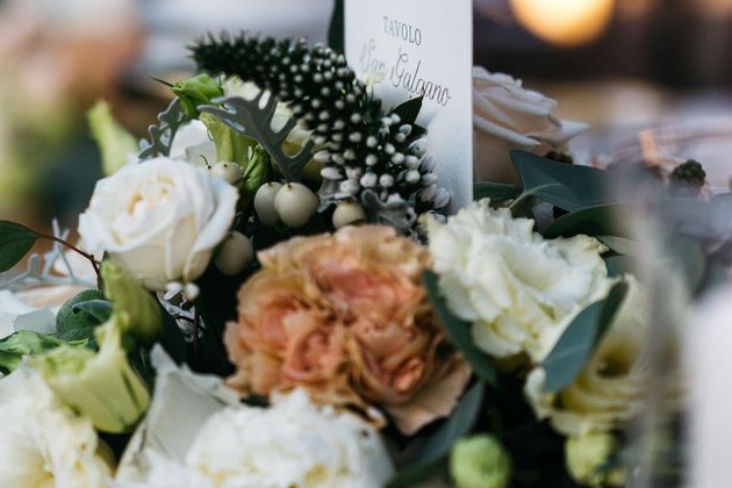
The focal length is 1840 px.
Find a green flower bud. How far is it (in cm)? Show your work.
Location: (98, 381)
Opposite edges: (58, 347), (141, 417)
Apparent size = √((141 − 58)² + (417 − 347)²) = 109 px
Actual size ≈ 3.5 cm
Depth = focal length × actual size / apparent size = 1840 × 3.5 / 109 = 59.1 cm
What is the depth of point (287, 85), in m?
0.649
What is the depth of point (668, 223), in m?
0.556
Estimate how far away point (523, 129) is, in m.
0.763
